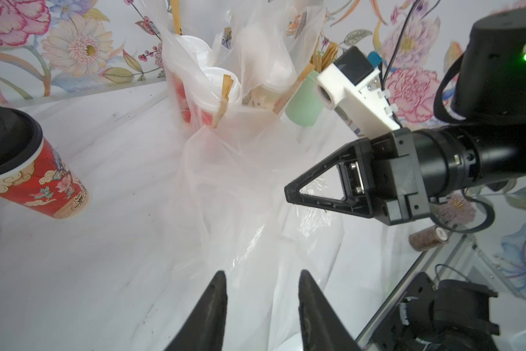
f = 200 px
**distance left right from fingers to the red black-lidded cup at pixel (36, 181) (inches)?**
Left 11.2 inches

**find the forward offset of the red black-lidded cup at pixel (36, 181) from the fingertips along the approach axis
Use inches.**
~6.0 inches

